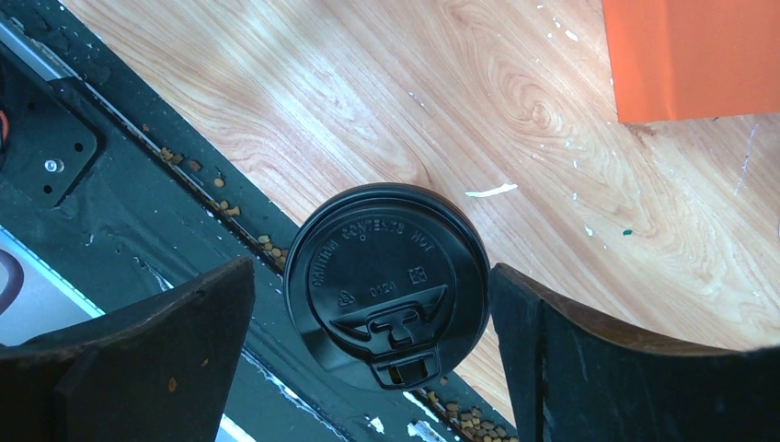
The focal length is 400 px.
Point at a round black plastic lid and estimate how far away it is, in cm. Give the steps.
Location: (385, 273)
Edge pixels: (384, 390), (388, 183)
Size in pixels = sqrt((388 - 384)^2 + (390 - 183)^2) = 207 px
Real size: about 8.3 cm
Distance = focal length * real size / size in pixels = 400 * 8.3 / 207 = 16.0 cm
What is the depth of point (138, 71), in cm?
26.4
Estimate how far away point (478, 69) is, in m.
0.249
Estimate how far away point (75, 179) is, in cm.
27.4
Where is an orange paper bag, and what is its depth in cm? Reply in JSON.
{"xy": [694, 48], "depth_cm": 17.3}
